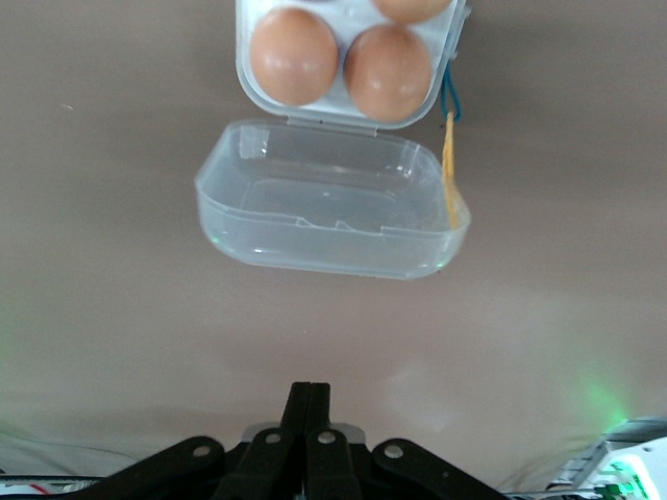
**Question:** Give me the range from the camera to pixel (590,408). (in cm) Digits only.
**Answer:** 49.2

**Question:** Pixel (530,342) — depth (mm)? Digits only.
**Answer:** 400

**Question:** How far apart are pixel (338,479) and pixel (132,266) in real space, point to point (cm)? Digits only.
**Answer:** 28.6

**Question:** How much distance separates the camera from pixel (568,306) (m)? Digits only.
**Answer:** 0.367

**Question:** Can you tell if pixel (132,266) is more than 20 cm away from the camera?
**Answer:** yes

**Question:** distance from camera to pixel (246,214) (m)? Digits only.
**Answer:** 0.140

